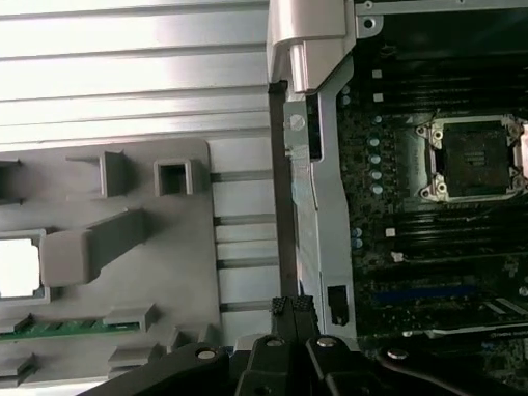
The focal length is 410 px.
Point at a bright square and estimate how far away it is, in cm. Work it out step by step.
Location: (14, 265)
Edges: (13, 239), (15, 298)
Size in pixels = sqrt((15 - 13)^2 + (298 - 239)^2) = 59 px
Physical size ≈ 5.1 cm
Distance = focal length * physical size / size in pixels = 410 * 5.1 / 59 = 35.4 cm
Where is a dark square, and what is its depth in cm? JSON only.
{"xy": [471, 159], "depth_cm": 36.3}
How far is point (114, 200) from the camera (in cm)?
37.1
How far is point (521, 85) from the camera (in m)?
0.364
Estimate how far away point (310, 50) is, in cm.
21.6
